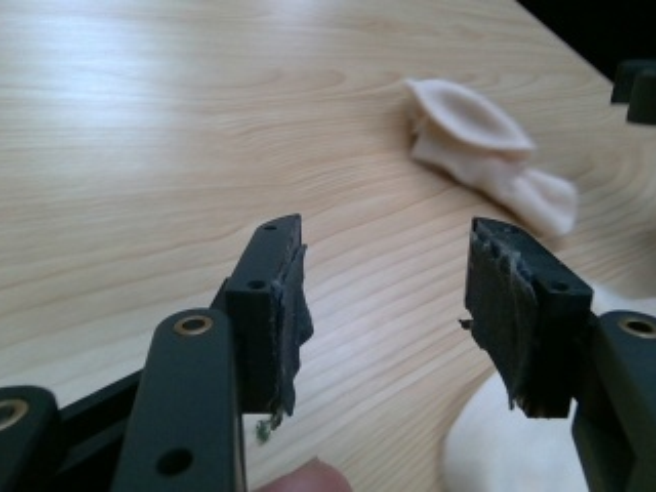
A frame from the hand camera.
Q1. What's the distance from my viewpoint to the flat sock at (497, 452)?
A. 5.8 in
B. 3.2 in
A1. A

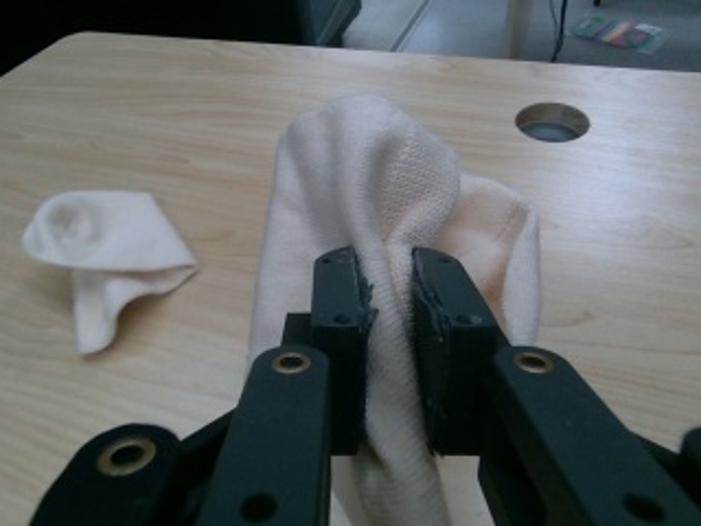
Q2. What's the distance from my viewpoint to the cream sock at (375, 198)?
A. 4.6 in
B. 2.1 in
A2. A

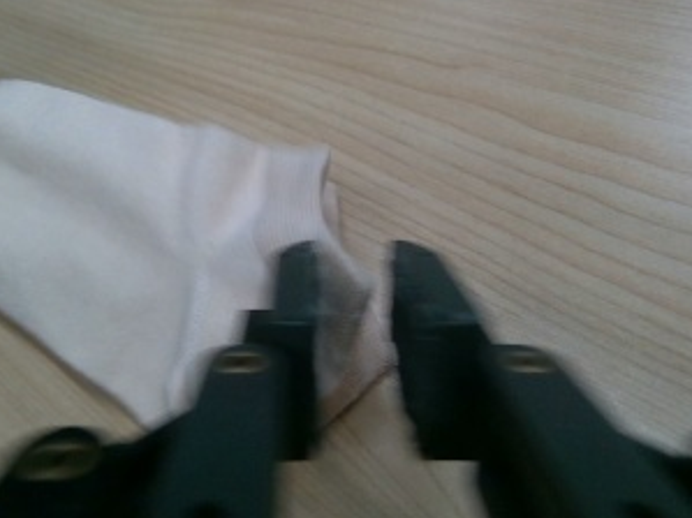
Q3. What's the distance from my viewpoint to the sock at (91, 223)?
A. 1.6 in
B. 13.5 in
C. 6.6 in
D. 3.2 in
A3. C

